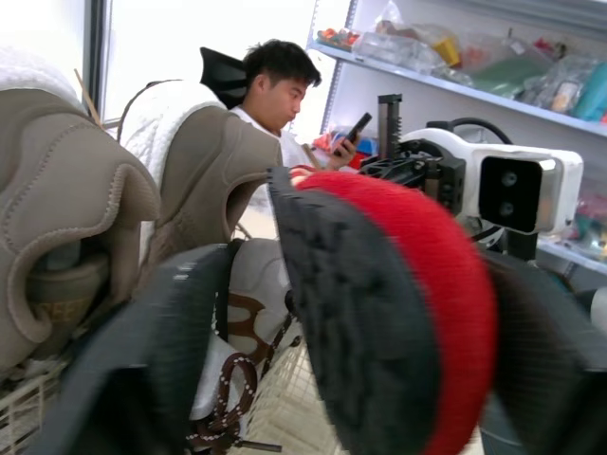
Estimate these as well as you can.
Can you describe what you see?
A red and black object is up close in front of me, with brown and white shoes to the left, a man looking at his phone behind them, and a white camera-like device and shelves of plastic bags to the right.
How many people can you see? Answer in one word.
One
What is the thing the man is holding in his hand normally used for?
It's normally used for making calls, sending messages and browsing the internet.
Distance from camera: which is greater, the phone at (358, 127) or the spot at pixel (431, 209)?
The phone at (358, 127)
